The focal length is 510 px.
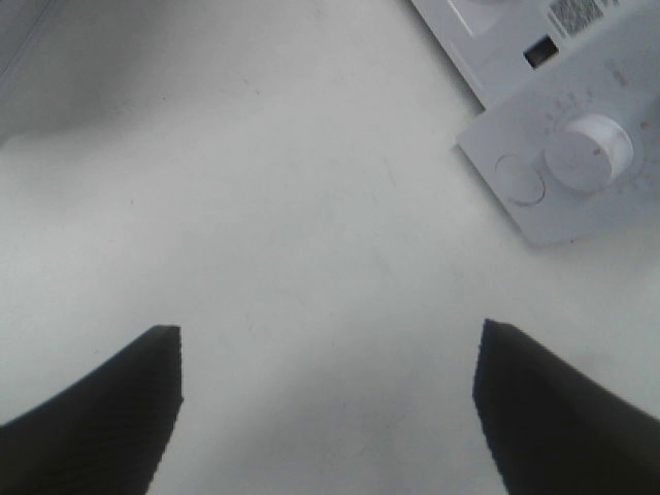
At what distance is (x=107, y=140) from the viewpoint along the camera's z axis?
0.310 metres

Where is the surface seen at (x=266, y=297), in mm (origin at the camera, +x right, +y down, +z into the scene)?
(-39, 43, 315)

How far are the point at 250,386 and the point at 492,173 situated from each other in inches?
7.87

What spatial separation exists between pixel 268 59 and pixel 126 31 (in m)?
0.090

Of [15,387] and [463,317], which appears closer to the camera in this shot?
[15,387]

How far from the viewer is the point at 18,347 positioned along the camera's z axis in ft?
0.905

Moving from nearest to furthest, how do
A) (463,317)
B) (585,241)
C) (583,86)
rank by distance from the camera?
(583,86)
(463,317)
(585,241)

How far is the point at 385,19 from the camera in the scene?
0.379 m

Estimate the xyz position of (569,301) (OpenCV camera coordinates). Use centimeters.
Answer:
(17.3, 5.4, 37.5)

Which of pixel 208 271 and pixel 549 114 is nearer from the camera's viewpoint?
pixel 549 114

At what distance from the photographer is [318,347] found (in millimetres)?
318

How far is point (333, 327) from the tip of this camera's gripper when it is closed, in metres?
0.205

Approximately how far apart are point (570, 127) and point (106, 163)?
25.9 centimetres

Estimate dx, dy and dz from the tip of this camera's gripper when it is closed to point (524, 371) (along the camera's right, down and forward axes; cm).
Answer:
(3.6, -0.4, -2.4)

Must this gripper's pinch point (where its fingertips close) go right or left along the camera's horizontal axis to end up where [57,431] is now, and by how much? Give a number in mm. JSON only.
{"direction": "left", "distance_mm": 39}

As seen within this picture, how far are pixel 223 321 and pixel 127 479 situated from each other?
0.714 feet

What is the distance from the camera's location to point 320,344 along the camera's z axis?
31.8 centimetres

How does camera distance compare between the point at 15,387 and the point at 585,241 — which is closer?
the point at 15,387

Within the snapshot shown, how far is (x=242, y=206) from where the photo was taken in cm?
32.3

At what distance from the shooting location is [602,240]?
0.395m

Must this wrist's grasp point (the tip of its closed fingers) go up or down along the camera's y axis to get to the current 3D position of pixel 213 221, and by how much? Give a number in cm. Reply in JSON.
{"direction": "up", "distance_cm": 3.5}

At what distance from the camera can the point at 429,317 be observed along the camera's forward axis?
0.342 m

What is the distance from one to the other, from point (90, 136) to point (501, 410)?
11.18 inches

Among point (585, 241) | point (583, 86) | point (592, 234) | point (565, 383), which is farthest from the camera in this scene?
point (585, 241)

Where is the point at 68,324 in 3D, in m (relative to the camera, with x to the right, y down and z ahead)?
(-0.143, 0.053, 0.285)

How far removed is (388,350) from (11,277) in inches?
8.70

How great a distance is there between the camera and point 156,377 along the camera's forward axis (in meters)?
0.102
